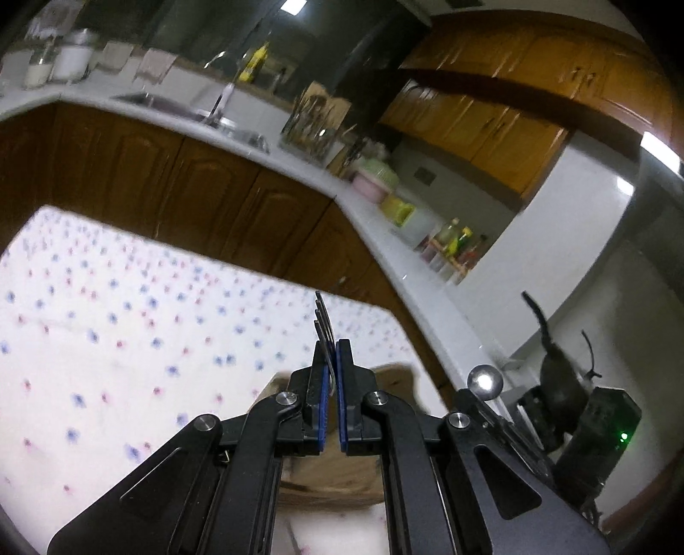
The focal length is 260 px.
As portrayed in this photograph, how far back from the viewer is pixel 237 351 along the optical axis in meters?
0.310

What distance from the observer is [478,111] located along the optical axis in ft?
2.861

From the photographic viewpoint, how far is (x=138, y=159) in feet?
2.510

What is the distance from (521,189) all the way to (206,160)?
3.838 ft

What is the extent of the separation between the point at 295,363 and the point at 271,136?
1.401m

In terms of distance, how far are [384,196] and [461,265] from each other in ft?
2.253

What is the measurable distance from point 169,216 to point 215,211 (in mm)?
217

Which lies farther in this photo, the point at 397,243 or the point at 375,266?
the point at 397,243

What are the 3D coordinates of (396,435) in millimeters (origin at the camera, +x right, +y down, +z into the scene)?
(18, 42, 61)

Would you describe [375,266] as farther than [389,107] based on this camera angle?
No

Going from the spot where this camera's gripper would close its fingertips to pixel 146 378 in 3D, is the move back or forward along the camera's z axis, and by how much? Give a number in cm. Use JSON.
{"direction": "forward", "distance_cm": 7.8}

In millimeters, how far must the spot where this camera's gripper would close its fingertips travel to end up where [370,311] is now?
464

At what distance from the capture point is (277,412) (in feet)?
0.236

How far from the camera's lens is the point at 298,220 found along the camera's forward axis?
1186 mm

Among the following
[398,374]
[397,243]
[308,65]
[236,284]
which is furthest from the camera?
[308,65]

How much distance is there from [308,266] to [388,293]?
526mm

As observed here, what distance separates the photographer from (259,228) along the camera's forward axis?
3.811ft

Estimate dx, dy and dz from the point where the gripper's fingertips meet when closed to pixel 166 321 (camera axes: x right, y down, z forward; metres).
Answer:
(-0.197, 0.015, 0.144)

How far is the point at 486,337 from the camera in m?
0.740

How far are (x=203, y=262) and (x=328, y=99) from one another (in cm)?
122.6

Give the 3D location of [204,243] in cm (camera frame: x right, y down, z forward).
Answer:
(-57.6, -17.4, 112.2)

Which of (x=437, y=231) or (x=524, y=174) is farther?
(x=437, y=231)

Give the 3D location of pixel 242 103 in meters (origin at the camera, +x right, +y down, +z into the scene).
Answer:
(-0.480, -0.983, 1.166)

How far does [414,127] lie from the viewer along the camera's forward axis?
3.981ft

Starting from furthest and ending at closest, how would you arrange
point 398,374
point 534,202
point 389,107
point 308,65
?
point 389,107, point 308,65, point 534,202, point 398,374

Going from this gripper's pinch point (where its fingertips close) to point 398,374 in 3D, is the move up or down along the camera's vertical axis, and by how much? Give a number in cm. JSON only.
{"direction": "down", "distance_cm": 2.6}

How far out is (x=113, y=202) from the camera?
2.719ft
